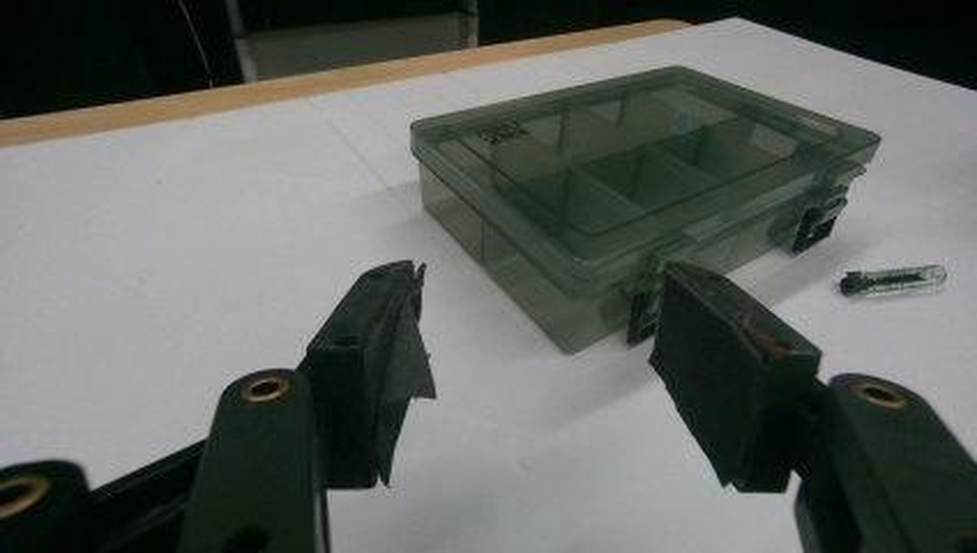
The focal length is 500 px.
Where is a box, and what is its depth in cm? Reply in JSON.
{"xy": [595, 180], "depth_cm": 21.7}
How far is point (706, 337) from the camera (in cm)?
8.1
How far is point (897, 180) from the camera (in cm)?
32.2
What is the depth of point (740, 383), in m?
0.07
